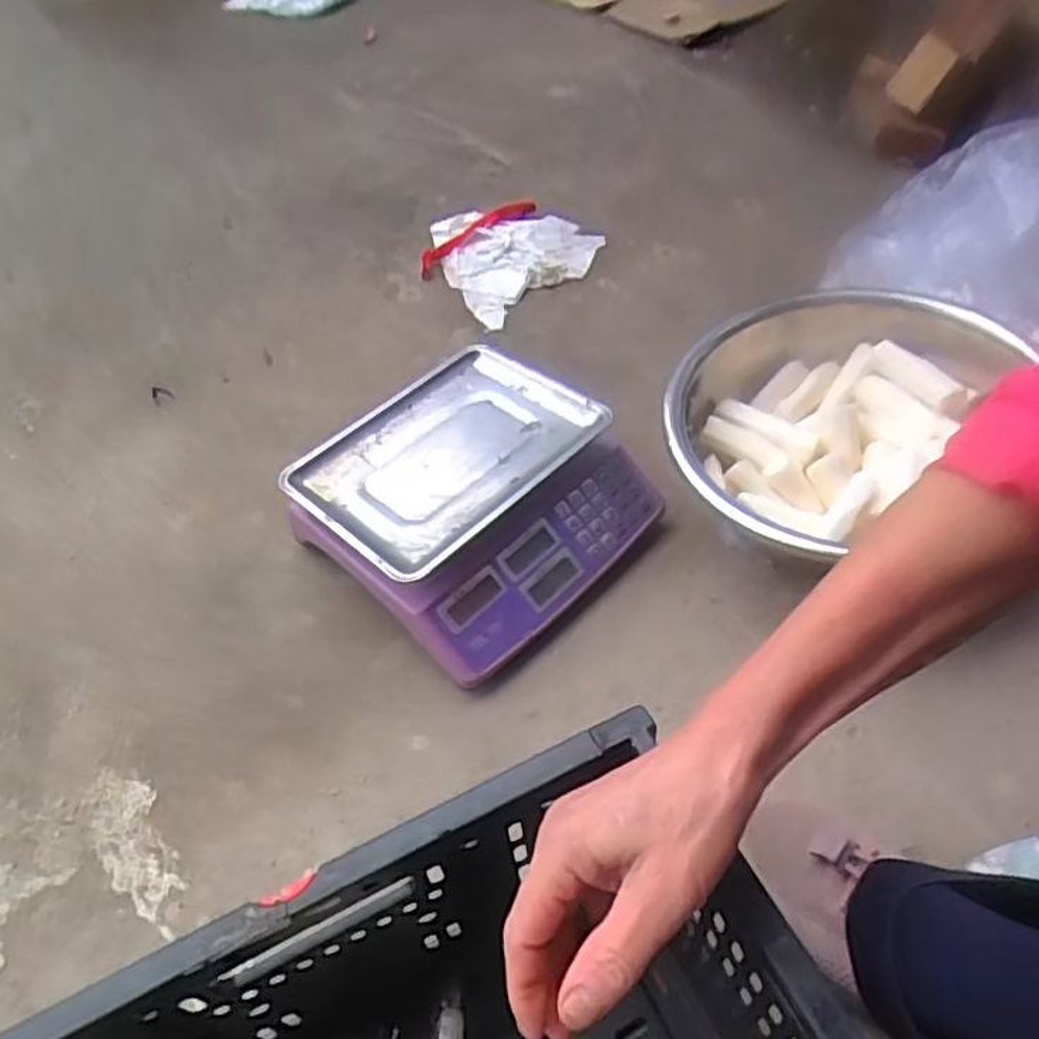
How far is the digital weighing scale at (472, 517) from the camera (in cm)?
81.6
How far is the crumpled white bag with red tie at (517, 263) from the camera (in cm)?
130.6
